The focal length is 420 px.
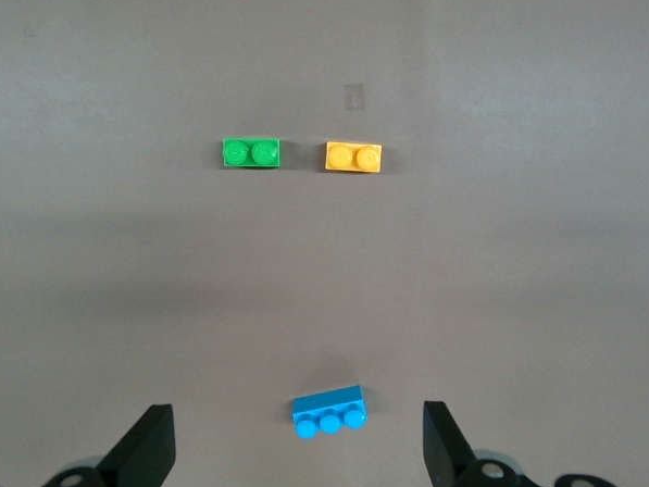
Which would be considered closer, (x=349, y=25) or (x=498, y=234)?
(x=349, y=25)

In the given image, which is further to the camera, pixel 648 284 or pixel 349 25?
pixel 648 284

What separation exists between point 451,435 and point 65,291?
21.90 inches

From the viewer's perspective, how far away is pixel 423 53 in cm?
49.5

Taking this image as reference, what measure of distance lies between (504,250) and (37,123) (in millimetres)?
594

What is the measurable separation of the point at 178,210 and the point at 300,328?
8.54 inches

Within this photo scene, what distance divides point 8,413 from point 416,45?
71.5 cm

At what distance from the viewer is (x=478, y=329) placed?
0.566 meters

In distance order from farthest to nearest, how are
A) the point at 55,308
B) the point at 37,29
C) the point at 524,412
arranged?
the point at 524,412 → the point at 55,308 → the point at 37,29

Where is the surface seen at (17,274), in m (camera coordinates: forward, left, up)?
(0.531, 0.388, -0.039)

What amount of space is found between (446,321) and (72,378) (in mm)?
509

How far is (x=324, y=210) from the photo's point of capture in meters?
0.528

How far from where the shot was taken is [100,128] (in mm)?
501

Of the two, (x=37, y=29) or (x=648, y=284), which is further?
(x=648, y=284)

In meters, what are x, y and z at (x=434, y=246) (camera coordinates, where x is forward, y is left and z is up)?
(0.541, -0.141, -0.004)

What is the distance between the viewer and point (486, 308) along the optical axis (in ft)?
1.835

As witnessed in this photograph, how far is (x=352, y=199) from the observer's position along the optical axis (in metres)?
0.526

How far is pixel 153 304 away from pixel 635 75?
66.2cm

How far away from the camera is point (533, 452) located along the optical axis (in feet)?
1.992

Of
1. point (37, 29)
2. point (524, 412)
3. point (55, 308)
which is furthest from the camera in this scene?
point (524, 412)

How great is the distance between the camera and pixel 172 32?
48.3 cm

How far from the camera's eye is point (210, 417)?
1.903 ft

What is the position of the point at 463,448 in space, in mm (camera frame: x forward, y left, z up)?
(115, -39, -57)
